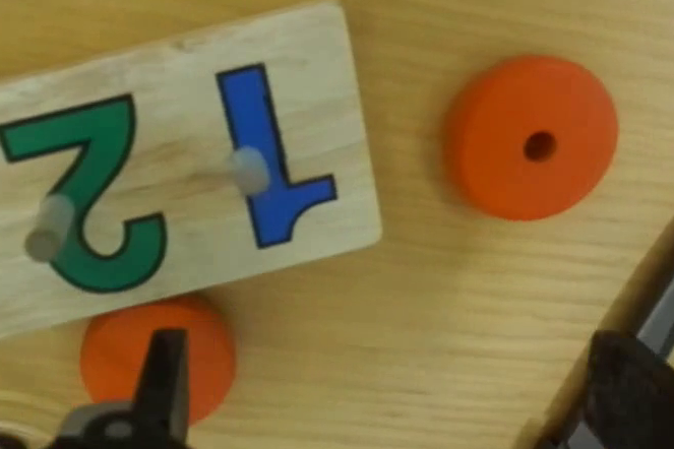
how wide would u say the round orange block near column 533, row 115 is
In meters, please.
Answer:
Width-wise, the round orange block near column 533, row 115 comes in at 0.037 m.
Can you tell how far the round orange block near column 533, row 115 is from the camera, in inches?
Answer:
The camera is separated from the round orange block near column 533, row 115 by 6.2 in.
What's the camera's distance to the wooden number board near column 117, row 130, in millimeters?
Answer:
In camera coordinates, the wooden number board near column 117, row 130 has a depth of 154 mm.
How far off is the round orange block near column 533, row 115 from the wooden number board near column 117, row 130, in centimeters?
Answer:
The real-world distance between the wooden number board near column 117, row 130 and the round orange block near column 533, row 115 is approximately 8.7 cm.
